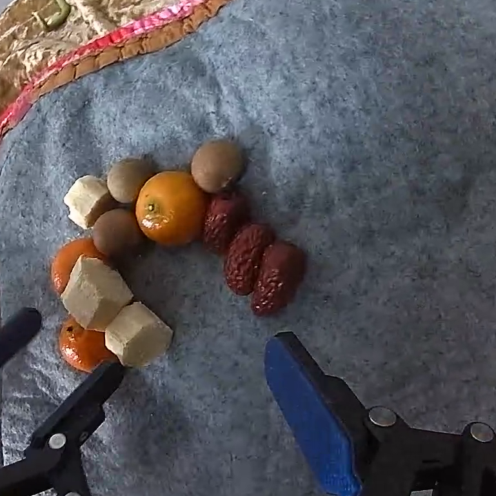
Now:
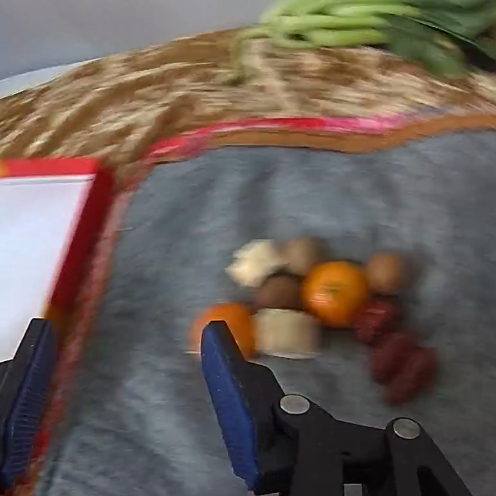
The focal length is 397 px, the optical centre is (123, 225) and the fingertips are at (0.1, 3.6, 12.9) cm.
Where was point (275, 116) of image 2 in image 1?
[82, 44]
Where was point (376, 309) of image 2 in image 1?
[216, 212]
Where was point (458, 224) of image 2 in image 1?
[291, 79]
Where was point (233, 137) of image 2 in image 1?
[51, 81]
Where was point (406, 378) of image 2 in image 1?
[270, 281]
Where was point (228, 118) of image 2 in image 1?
[47, 65]
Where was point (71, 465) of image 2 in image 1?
[9, 439]
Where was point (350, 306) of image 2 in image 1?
[181, 218]
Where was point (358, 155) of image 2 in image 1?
[167, 48]
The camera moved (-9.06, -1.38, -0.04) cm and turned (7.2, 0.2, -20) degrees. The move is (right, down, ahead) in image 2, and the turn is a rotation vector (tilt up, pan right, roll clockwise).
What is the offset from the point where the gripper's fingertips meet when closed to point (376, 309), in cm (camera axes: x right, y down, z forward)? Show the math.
In image 1: (216, 212)
Lens distortion: too large to triangulate
Depth ≈ 16.2 cm
Right of the camera ≈ 12.3 cm
Down from the camera ≈ 4.1 cm
From the fingertips = (right, down, depth) − fingertips = (12.3, 4.1, 16.2) − (0.1, 3.6, 12.9) = (12.2, 0.5, 3.3) cm
Between the fingers? no
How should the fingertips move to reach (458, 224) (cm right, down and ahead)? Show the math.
In image 1: (291, 79)
Lens distortion: too large to triangulate
Depth ≈ 14.9 cm
Right of the camera ≈ 17.1 cm
Down from the camera ≈ -0.1 cm
From the fingertips = (right, down, depth) − fingertips = (17.1, -0.1, 14.9) − (0.1, 3.6, 12.9) = (17.0, -3.7, 2.0) cm
Between the fingers? no
